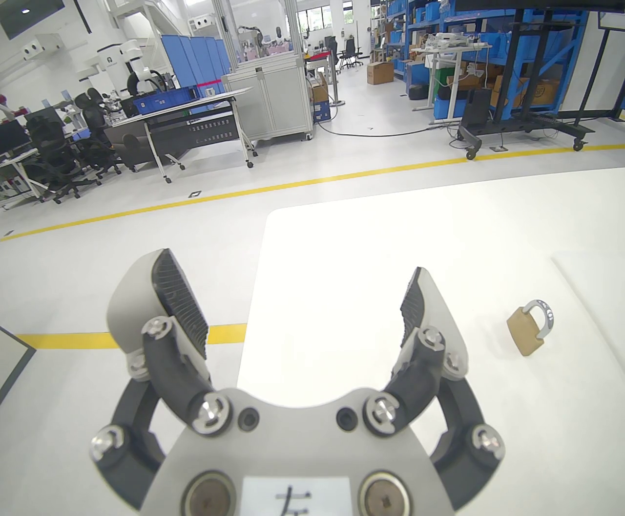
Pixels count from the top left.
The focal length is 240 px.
[INFO] camera range to pixel (279, 109): 9.1 ft
[INFO] camera range to pixel (345, 105): 12.9 ft
[INFO] camera range to pixel (122, 209): 7.8 ft
[INFO] camera range to pixel (465, 29): 9.3 ft
[INFO] camera range to pixel (425, 154): 7.0 ft
[INFO] camera range to pixel (215, 320): 3.9 ft
[INFO] distance pixel (465, 29) to pixel (345, 105): 6.2 ft
